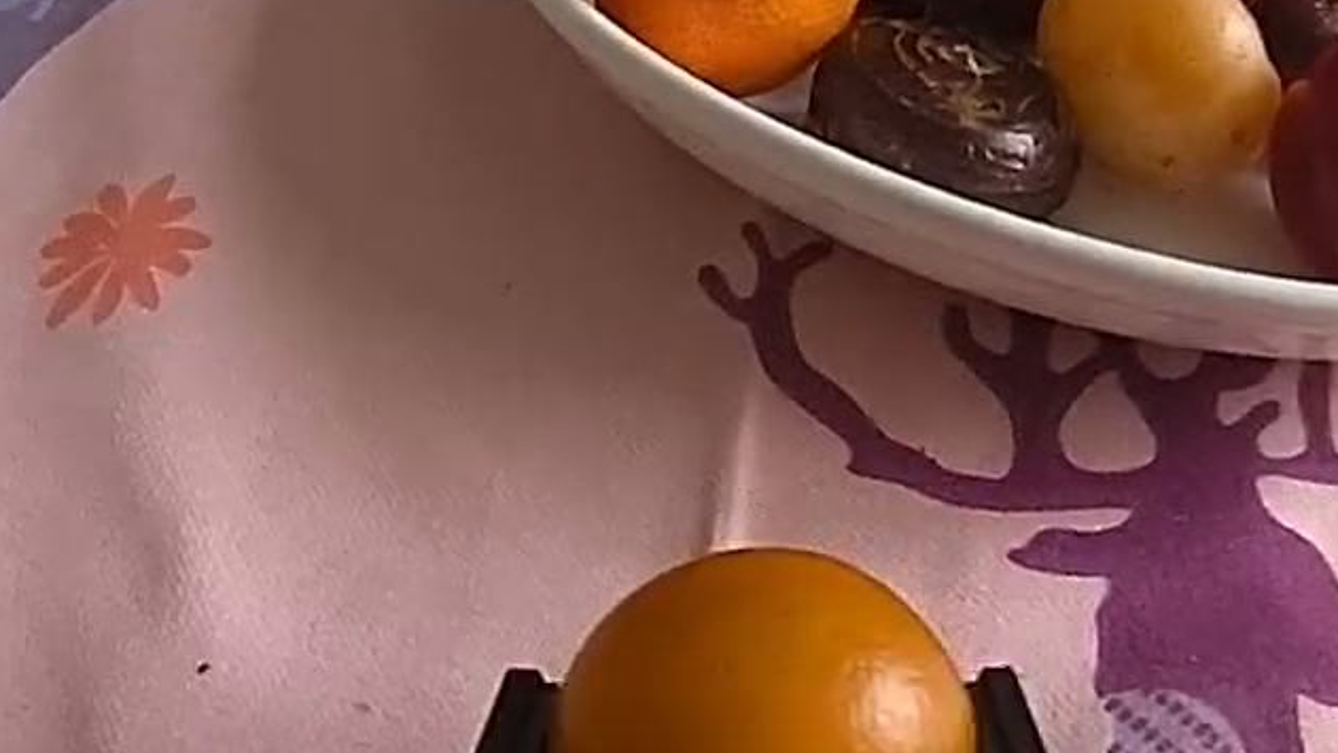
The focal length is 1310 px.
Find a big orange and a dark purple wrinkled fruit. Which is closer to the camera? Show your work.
Big orange: at (766, 730), depth ≈ 9.7 cm
Dark purple wrinkled fruit: at (942, 107), depth ≈ 17.7 cm
Depths: 9.7 < 17.7
Closer to the camera: big orange
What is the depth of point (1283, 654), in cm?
15.7
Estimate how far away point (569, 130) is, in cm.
22.0
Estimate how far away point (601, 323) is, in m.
0.19
